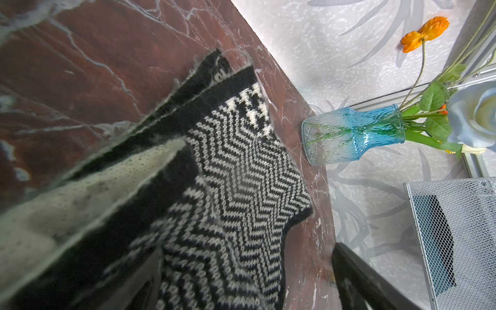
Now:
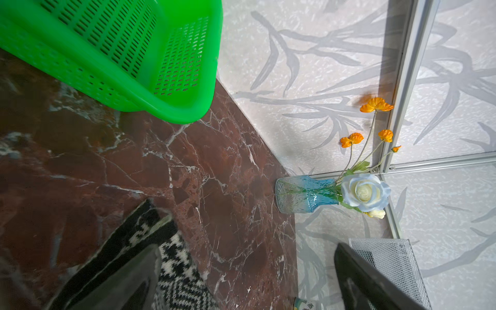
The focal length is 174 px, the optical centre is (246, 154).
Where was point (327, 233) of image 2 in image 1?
[368, 178]
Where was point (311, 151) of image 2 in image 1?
[349, 70]
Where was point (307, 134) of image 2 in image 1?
[347, 40]
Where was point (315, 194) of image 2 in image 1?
[365, 134]
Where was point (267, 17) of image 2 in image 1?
out of view
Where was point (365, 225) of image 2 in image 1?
[423, 162]
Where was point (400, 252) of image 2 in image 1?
[482, 192]
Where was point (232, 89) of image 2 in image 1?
out of view
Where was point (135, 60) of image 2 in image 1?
out of view
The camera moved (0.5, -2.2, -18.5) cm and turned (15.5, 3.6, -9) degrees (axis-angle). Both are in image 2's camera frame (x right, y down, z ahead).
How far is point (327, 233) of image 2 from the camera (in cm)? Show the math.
Same point in image 1: (368, 178)
Lens distortion: small
Corrected for the turn = (368, 178) rotated by (-15.5, -3.6, 9) degrees = (353, 246)
Disparity in x = 353 − 327 = 26 px
Pixels from centre = 353 − 246 = 107 px
Depth = (focal length × move right − pixels from centre × move ahead) ÷ disparity = (174 × 0.5 − 107 × (-18.5)) ÷ 26 = (87 − (-1979.5)) ÷ 26 = 2066.5 ÷ 26 = 79.5 cm
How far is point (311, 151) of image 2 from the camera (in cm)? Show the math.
Same point in image 1: (349, 70)
Lens distortion: small
Corrected for the turn = (349, 70) rotated by (-15.5, -3.6, 9) degrees = (335, 138)
Disparity in x = 335 − 311 = 24 px
Pixels from centre = 335 − 246 = 89 px
Depth = (focal length × move right − pixels from centre × move ahead) ÷ disparity = (174 × 0.5 − 89 × (-18.5)) ÷ 24 = (87 − (-1646.5)) ÷ 24 = 1733.5 ÷ 24 = 72.2 cm
